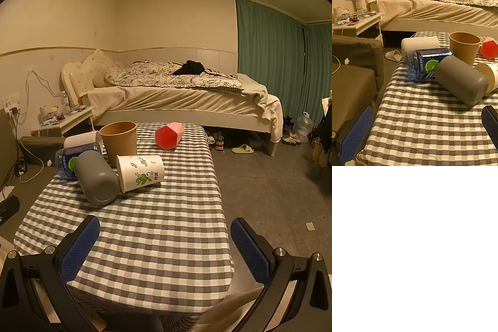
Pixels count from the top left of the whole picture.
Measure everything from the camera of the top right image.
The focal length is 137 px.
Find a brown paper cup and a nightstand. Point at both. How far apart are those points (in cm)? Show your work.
Brown paper cup: at (464, 47), depth: about 31.7 cm
Nightstand: at (354, 27), depth: about 85.4 cm
Difference in the image plane: about 65.7 cm
Depth difference = 85.4 - 31.7 = 53.7 cm
Total distance = sqrt(difference in the image plane^2 + depth difference^2) = sqrt(65.7^2 + 53.7^2) = 84.9 cm
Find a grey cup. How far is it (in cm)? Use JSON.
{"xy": [462, 80], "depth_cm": 24.8}
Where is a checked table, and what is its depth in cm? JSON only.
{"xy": [432, 127], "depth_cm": 22.2}
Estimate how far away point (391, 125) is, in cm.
21.9
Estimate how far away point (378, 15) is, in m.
1.16
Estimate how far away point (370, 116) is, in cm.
10.2
